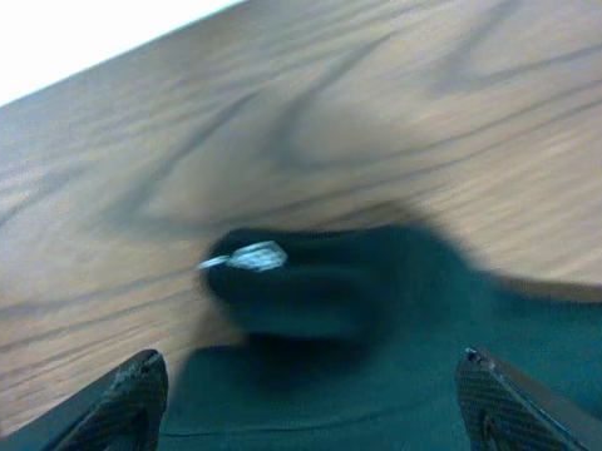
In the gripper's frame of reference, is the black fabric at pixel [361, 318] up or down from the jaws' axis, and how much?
Go 5.5 centimeters down.
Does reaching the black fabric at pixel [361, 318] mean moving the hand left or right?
For the black fabric at pixel [361, 318], it's right.
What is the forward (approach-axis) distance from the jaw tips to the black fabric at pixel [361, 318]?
I'd say 8.7 centimeters.
